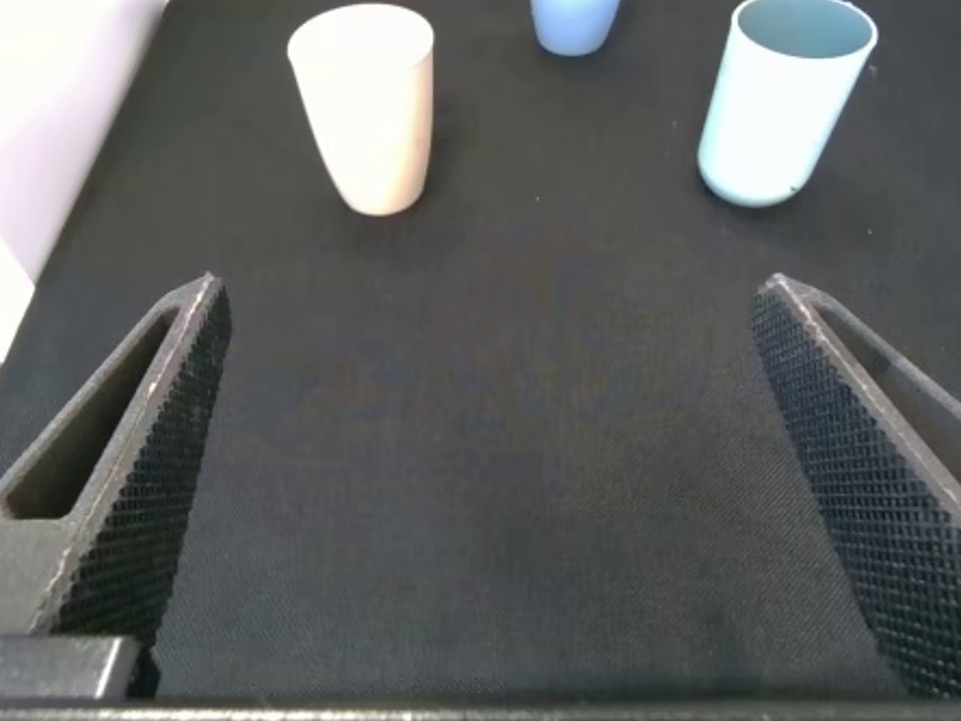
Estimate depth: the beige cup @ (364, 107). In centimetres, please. 36.6 centimetres.
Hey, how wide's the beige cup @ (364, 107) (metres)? Something like 0.071 metres.
